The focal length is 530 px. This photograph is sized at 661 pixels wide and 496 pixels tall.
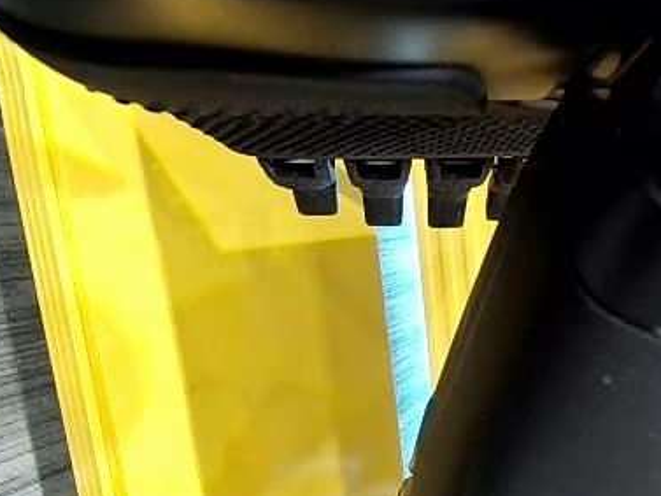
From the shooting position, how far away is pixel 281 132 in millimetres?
87

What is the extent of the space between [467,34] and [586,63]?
0.013m

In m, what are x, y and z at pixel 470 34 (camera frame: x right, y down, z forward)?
(0.013, -0.019, 0.046)

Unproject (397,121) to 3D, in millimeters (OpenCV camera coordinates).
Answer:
(10, -19, 78)

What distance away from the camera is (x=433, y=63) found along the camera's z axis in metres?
0.051

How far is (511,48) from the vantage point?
0.156 feet

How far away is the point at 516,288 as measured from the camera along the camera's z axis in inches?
2.01

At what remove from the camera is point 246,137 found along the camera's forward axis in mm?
92

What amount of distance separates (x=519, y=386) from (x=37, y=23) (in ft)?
0.192

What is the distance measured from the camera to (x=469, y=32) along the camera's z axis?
4.6cm

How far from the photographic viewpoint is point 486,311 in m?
0.056

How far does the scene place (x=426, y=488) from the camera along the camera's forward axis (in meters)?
0.064

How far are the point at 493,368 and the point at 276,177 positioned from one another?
4.07 inches

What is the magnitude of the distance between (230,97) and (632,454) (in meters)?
0.056

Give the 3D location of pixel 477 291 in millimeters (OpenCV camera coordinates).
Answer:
(17, 5, 61)

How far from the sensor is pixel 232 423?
1.726 ft

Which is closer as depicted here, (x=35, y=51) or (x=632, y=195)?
(x=632, y=195)

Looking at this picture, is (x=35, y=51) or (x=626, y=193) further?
(x=35, y=51)

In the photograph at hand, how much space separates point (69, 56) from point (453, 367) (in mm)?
53
